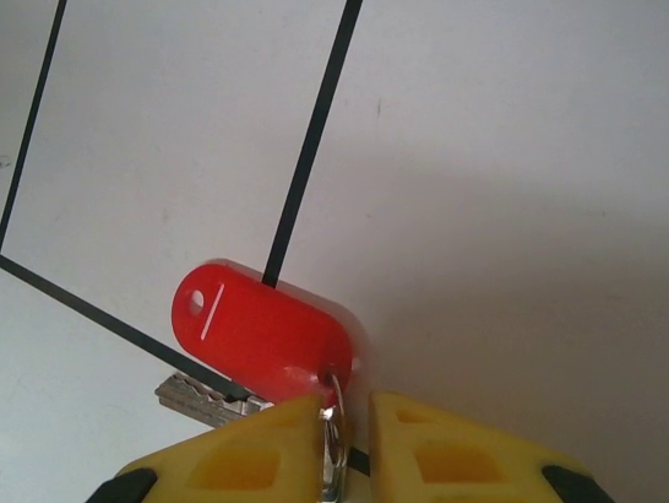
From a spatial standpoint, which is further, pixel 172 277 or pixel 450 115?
pixel 172 277

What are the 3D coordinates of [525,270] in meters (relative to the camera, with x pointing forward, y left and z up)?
(0.087, -0.034, -0.003)

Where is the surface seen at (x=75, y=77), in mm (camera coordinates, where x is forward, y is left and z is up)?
(142, 77, 52)

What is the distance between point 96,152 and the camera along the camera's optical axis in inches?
5.38

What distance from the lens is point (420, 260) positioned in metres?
0.096

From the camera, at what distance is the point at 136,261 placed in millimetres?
128

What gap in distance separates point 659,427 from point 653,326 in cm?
1.6

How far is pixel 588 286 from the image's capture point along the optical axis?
83mm

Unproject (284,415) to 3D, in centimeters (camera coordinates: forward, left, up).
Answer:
(8.1, 0.8, -2.7)

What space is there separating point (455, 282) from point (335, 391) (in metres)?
0.032

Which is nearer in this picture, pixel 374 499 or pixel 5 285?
pixel 374 499

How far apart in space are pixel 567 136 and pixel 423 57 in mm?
33

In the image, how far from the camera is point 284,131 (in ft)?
0.362

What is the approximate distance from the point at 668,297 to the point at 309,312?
64mm

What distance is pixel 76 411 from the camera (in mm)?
135

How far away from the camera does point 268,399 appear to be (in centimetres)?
10.6

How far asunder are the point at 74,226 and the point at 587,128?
0.434 feet

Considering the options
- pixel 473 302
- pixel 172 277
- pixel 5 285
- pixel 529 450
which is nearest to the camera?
pixel 529 450

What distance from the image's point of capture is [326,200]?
0.345 feet

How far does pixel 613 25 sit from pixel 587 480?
0.074 m

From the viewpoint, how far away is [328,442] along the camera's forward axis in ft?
0.325

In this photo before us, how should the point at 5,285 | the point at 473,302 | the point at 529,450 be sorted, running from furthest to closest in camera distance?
1. the point at 5,285
2. the point at 473,302
3. the point at 529,450

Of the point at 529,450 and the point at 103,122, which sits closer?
the point at 529,450
